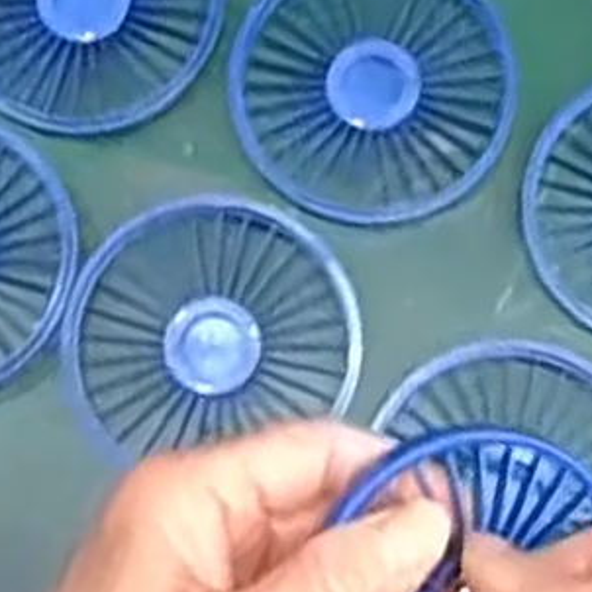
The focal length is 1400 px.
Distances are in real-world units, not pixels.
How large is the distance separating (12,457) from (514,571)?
16.9cm

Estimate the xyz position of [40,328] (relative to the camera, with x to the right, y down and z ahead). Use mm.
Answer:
(-77, 10, 425)

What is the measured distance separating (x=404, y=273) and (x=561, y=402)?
0.063 metres

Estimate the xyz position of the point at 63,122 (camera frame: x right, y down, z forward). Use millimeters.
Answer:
(-73, -55, 447)

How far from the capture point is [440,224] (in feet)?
1.443

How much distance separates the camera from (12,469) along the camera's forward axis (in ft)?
1.396

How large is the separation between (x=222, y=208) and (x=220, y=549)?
12.6 centimetres

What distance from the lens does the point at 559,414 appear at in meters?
0.433

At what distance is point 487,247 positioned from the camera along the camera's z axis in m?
0.438

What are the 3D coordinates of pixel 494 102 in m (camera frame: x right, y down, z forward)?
(0.062, -0.060, 0.437)

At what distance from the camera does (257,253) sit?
1.400 ft

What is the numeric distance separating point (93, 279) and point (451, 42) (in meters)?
0.134

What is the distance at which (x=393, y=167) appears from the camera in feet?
1.447

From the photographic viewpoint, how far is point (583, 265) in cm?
43.4

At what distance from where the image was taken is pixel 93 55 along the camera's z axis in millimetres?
449

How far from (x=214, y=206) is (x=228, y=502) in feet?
0.388

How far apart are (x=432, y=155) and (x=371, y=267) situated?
0.040 m

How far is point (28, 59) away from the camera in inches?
17.70
